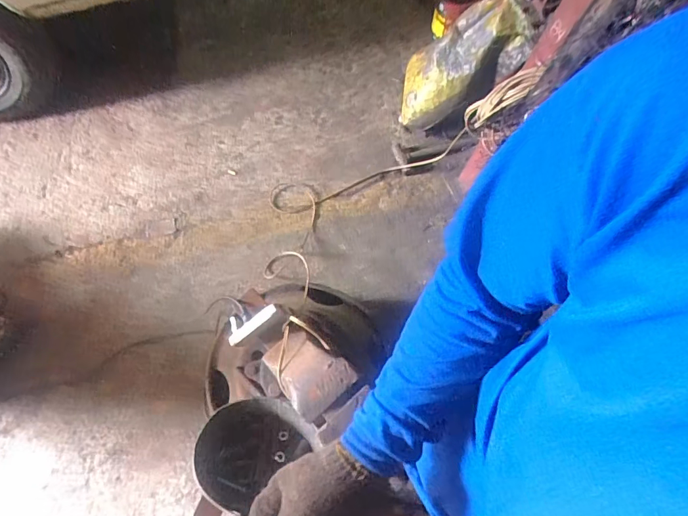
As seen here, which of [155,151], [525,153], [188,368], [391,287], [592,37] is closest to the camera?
[525,153]

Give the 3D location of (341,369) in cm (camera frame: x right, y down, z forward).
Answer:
(-0.5, 20.7, 82.3)

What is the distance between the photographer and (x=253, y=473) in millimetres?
968

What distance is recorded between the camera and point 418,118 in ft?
5.727

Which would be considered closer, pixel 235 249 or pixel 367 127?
pixel 235 249

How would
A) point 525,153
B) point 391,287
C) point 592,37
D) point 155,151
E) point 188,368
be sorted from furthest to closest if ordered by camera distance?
point 155,151, point 391,287, point 188,368, point 592,37, point 525,153

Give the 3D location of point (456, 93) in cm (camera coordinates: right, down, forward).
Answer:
(42.0, -61.6, 167.2)

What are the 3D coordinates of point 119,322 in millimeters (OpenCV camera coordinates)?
(-762, 218, 1462)

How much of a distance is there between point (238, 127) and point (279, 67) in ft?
1.257

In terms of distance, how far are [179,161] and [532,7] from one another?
1328mm

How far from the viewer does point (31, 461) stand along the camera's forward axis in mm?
1281

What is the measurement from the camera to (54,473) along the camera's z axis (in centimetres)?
127.0

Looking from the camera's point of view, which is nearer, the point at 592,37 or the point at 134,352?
the point at 592,37

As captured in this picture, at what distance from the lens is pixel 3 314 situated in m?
1.419

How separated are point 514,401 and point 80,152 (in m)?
1.833

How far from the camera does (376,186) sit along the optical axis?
5.581ft

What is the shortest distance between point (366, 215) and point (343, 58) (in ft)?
2.892

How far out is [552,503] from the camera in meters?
0.345

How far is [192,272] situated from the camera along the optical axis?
1.479m

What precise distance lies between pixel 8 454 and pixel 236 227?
98.4cm

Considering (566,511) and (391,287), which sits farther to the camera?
(391,287)

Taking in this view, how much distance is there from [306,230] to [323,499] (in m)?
1.211

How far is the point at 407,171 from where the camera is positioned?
1721mm
